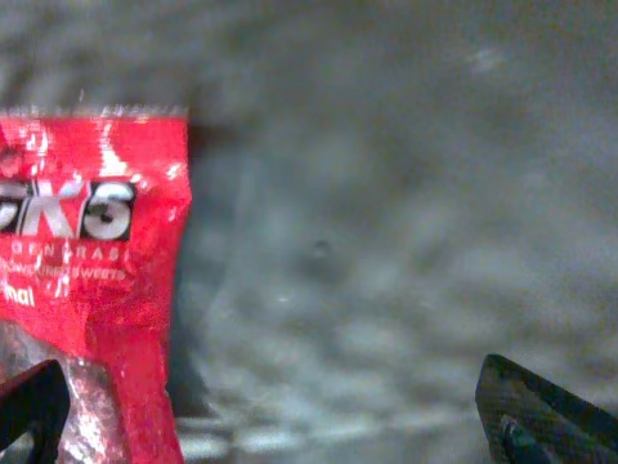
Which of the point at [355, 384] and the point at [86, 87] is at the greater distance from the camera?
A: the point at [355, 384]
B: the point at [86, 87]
A
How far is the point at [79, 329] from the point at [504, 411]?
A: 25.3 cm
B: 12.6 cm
B
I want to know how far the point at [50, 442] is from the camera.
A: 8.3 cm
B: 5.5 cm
A
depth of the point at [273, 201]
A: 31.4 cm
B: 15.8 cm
B
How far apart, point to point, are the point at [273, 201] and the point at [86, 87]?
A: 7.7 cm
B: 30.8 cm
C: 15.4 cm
A
